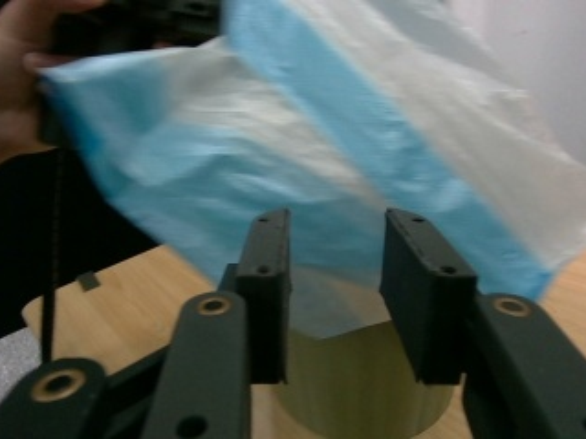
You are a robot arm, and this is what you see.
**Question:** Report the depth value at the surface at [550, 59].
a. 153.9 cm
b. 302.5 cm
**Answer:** a.

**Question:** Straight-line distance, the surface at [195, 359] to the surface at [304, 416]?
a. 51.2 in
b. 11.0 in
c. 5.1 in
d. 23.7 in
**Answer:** b.

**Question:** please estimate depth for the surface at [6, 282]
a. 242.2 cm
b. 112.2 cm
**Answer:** b.

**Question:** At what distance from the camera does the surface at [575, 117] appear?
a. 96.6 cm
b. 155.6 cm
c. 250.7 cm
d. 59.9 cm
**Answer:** b.

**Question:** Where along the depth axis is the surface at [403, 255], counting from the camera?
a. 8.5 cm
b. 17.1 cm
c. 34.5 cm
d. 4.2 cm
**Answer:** a.

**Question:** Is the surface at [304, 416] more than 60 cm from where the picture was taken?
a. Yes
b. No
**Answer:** b.

